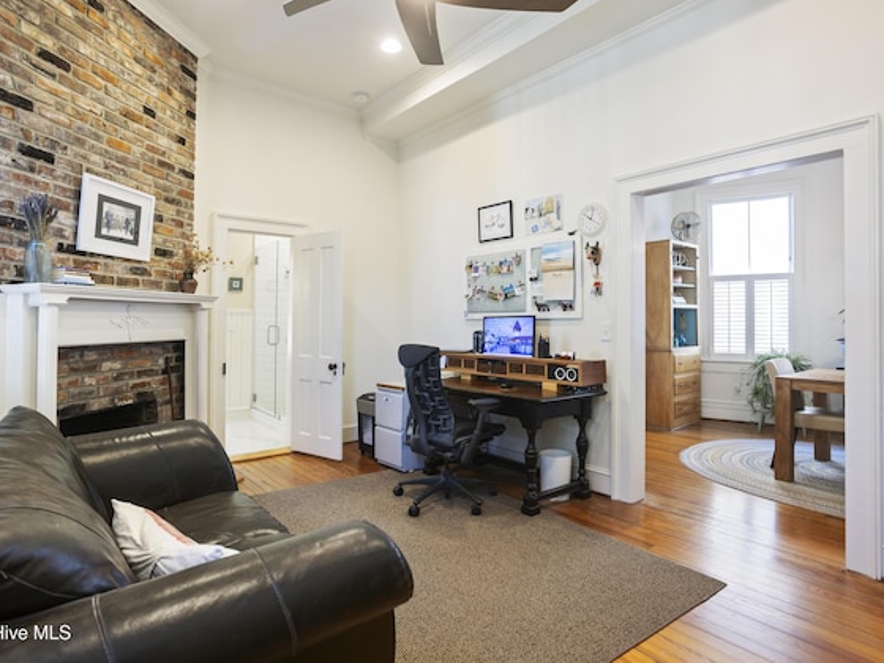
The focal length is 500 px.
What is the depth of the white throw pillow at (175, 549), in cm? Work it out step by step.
Opposite edges: (111, 500), (232, 556)
True size ≈ 32.2 cm
Apparent size = √((232 - 111)² + (556 - 500)²) = 133 px
Distance from the camera = focal length × true size / apparent size = 500 × 32.2 / 133 = 121.1 cm
